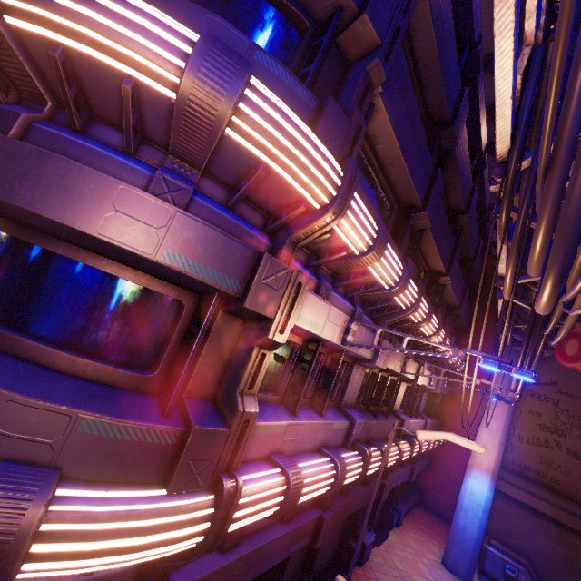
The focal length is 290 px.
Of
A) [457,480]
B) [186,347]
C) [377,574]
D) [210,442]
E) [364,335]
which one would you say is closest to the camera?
[210,442]

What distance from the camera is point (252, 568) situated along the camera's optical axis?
5418 millimetres

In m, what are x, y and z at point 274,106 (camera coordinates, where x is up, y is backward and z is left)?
(2.12, -3.35, 0.18)

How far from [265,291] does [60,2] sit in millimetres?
3430

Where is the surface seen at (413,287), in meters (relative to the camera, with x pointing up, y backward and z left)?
(0.08, -7.71, -3.26)

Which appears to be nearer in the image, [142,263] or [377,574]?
[142,263]

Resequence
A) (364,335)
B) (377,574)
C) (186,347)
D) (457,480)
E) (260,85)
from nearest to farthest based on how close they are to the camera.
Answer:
(260,85), (186,347), (364,335), (377,574), (457,480)

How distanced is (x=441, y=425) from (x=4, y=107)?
23224mm

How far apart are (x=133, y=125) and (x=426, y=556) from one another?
18.6 m

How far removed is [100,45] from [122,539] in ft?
15.8

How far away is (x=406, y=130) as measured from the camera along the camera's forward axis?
678 centimetres

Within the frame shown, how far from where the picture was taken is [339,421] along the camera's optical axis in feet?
23.3

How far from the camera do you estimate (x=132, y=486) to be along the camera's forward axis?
316 centimetres

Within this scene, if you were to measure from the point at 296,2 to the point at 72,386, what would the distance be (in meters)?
6.12

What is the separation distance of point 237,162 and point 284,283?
166 centimetres

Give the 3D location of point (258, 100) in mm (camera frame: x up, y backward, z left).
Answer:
(2106, -3217, 357)

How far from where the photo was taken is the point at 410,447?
1124cm

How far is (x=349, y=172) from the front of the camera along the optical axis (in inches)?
166

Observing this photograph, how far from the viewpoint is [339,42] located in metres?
4.72

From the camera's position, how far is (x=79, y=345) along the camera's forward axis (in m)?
3.56

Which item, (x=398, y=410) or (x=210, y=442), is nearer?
(x=210, y=442)

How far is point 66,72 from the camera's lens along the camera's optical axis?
3.15 metres

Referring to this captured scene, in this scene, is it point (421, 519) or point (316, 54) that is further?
point (421, 519)
